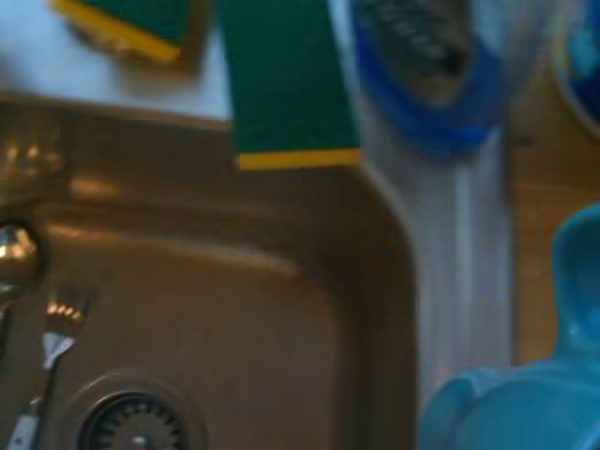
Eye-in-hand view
- the depth at the point at column 547, row 86? In metres, please.
= 0.302
- What depth does the camera see the point at column 538, row 76 at? In metres, please.
= 0.302
- Where along the depth axis is the point at column 493, row 256, counting from the camera? In metres, please.
= 0.282
- Could you tell me how far apart the point at column 538, row 76 and the point at column 408, row 141 really are? In metres, please.
= 0.079
- Tell me how far into the scene the point at column 408, row 141 sits, measured from the camera. In metres, please.
= 0.294
- what's the real distance the point at column 547, row 86 to the point at column 493, row 256
In metres, please.
= 0.098
- Is the point at column 533, row 239 less than 0.18 meters out from the lens? Return a boolean.
= False
